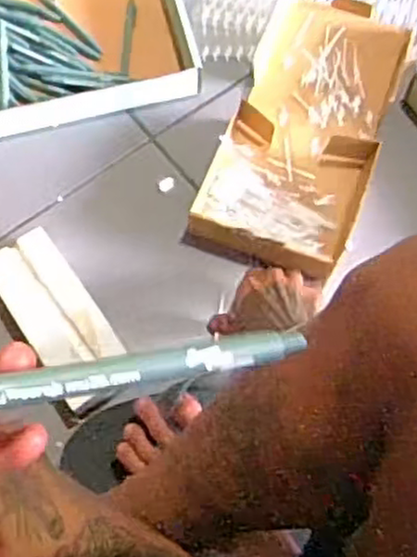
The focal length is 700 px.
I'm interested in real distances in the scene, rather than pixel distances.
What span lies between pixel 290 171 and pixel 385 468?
17.30 inches

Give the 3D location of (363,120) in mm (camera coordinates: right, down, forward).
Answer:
(177, -185, 797)

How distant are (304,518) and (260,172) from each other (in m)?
0.43

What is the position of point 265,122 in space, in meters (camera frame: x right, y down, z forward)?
(0.063, -0.177, 0.771)

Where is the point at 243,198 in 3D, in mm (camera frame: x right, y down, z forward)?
(37, -89, 750)

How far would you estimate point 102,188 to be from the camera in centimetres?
75.3

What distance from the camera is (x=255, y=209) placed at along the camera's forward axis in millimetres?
747

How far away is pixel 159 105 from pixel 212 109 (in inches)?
2.56

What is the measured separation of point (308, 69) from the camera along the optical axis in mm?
810

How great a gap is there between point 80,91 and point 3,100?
0.292 feet

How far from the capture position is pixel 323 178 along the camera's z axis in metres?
0.77

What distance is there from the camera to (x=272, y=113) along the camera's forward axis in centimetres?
79.6

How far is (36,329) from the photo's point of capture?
672mm

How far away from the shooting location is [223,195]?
0.75 m

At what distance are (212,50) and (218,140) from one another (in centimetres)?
16.9

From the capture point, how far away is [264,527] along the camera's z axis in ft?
1.43

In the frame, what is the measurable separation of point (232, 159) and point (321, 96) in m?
0.14

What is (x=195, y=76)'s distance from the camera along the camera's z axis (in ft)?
2.54
